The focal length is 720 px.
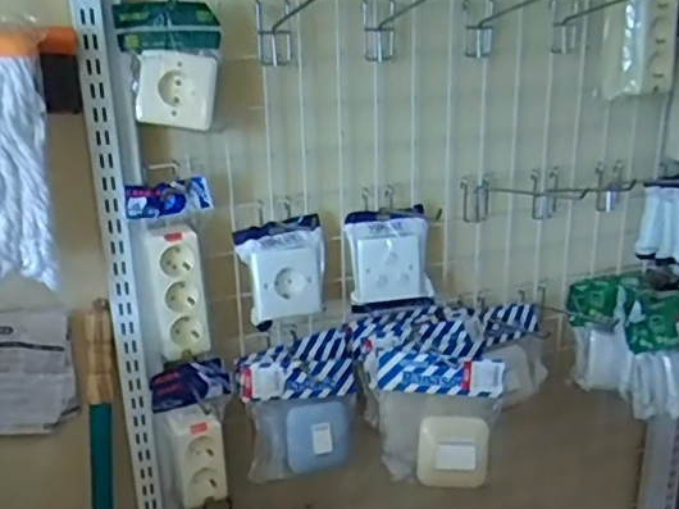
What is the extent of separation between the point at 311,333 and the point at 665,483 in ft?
2.831

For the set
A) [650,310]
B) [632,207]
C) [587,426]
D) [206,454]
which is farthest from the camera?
[587,426]

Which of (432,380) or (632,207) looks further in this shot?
(632,207)

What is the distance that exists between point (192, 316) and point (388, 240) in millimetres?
279

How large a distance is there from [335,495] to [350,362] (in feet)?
0.976

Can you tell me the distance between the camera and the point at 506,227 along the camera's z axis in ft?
3.625

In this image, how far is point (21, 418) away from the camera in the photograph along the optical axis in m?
0.919

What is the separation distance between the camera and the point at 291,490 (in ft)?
3.583

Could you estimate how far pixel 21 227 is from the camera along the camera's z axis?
726 mm

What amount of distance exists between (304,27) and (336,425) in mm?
497

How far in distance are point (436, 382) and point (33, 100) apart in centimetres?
52.4

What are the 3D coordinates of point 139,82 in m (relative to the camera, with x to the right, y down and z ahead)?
(-0.221, -0.189, 0.803)

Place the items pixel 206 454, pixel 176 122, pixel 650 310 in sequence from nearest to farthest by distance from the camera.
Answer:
pixel 176 122 → pixel 206 454 → pixel 650 310

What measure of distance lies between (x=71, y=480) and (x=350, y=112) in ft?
2.042

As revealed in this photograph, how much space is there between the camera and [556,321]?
1.179 metres

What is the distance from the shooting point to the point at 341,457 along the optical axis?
2.890 feet

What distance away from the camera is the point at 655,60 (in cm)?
101.7

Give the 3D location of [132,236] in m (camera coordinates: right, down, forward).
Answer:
(-0.238, -0.021, 0.839)

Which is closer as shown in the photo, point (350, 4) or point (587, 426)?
point (350, 4)

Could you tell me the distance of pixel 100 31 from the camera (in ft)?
2.551

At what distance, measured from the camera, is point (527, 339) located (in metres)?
1.047

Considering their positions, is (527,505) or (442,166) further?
(527,505)

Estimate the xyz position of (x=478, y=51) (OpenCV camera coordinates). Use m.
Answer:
(0.193, -0.280, 0.999)
